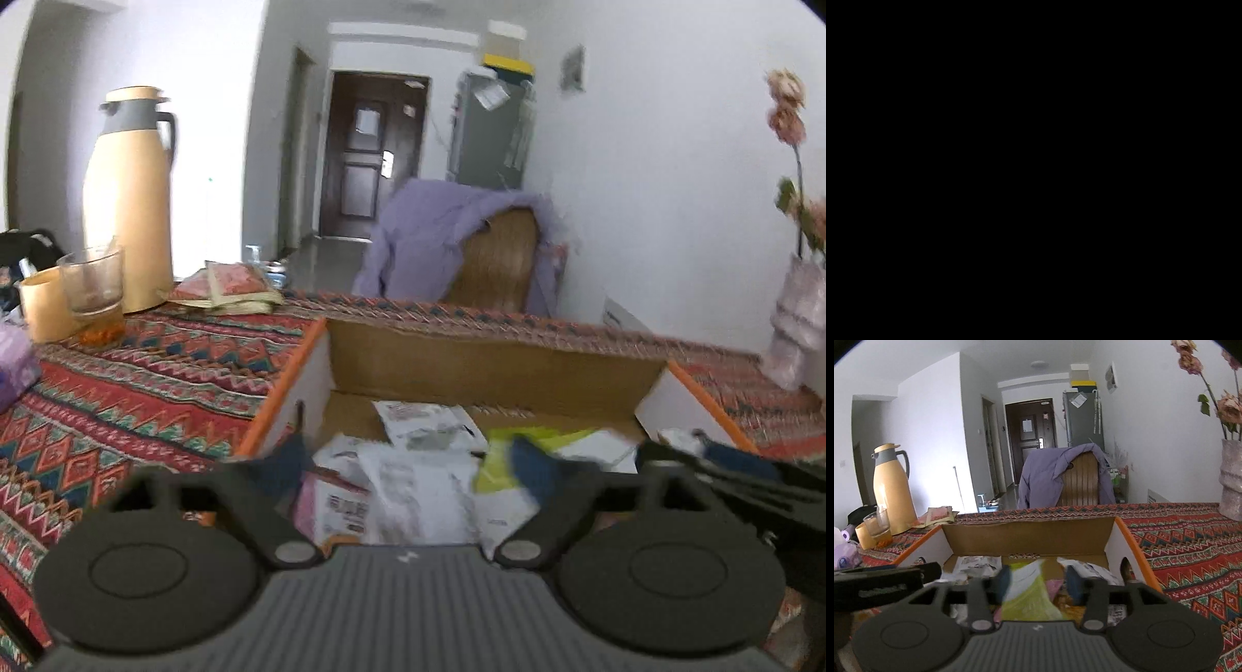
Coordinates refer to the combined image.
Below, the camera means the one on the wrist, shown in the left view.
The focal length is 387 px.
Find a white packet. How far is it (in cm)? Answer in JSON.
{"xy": [429, 430], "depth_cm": 27.2}
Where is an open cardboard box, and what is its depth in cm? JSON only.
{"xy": [491, 362], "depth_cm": 31.9}
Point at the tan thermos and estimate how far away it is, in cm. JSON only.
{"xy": [129, 207], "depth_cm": 37.4}
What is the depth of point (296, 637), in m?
0.04
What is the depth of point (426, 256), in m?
1.06
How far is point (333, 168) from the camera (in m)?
4.21
